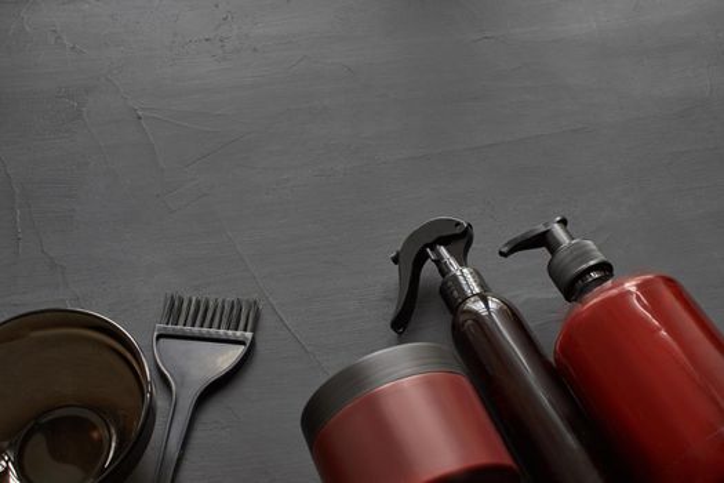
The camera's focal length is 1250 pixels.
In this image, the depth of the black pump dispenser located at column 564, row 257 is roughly 26 in.
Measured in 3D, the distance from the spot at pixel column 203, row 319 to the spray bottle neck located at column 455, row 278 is 6 in.
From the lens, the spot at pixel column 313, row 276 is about 29 in away.
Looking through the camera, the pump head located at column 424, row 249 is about 28 in away.
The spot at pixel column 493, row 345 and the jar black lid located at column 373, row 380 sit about 4 in from each other.
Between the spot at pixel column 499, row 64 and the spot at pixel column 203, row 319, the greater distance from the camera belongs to the spot at pixel column 499, row 64.
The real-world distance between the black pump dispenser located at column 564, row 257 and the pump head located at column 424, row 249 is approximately 3 in.
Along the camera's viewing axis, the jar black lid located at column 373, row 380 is 24 in out.
